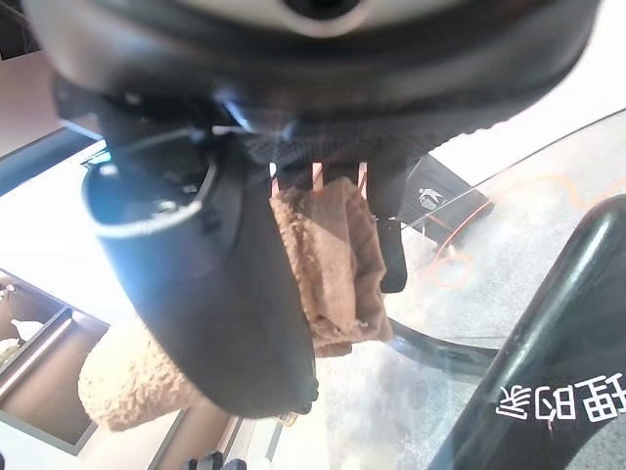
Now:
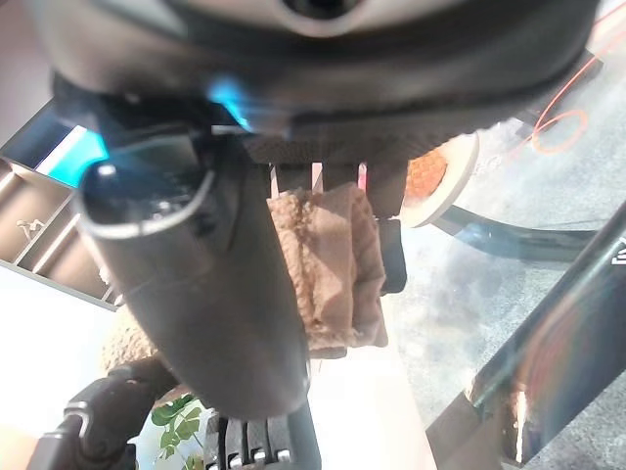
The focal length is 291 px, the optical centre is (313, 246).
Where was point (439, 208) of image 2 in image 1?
hidden
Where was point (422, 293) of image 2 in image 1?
[356, 399]
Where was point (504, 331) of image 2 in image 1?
[433, 450]
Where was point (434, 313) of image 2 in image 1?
[368, 425]
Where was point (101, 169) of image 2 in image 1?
on the gripper
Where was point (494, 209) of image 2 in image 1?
[419, 315]
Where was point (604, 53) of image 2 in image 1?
[496, 195]
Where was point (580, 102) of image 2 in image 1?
[480, 231]
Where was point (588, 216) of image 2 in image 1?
[495, 333]
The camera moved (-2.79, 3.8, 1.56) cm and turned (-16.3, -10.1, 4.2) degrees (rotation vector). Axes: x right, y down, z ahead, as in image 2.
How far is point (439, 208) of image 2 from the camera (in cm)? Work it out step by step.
In image 1: hidden, so can't triangulate
Estimated depth ~ 46.6 cm
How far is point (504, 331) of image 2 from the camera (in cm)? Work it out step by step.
In image 1: (433, 450)
Lens distortion: small
Without the rotation = (433, 450) rotated by (16.3, 10.1, -4.2) degrees = (487, 347)
Parallax in x = 487 - 504 = -17 px
Pixels from centre = 487 - 313 = 174 px
Depth = (focal length * move right - pixels from centre * move ahead) / parallax = (291 * (-2.79) - 174 * 1.56) / (-17) = (-811.89 - 271.44) / (-17) = -1083.33 / (-17) = 63.7 cm
